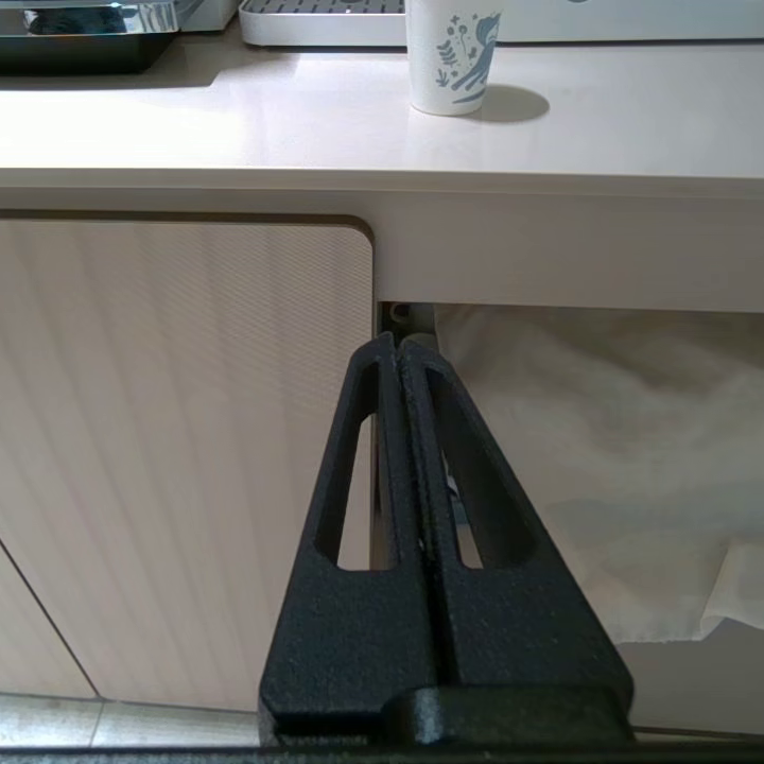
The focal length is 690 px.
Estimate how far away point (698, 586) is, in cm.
74.6
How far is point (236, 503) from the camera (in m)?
0.658
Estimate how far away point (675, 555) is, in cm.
75.8
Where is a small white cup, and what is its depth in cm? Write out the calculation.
Pixel: (448, 59)
Edges: (409, 57), (491, 57)
Apparent size = 491 - 409 = 82 px
Real size ≈ 5.5 cm
Distance = focal length * real size / apparent size = 690 * 5.5 / 82 = 46.3 cm
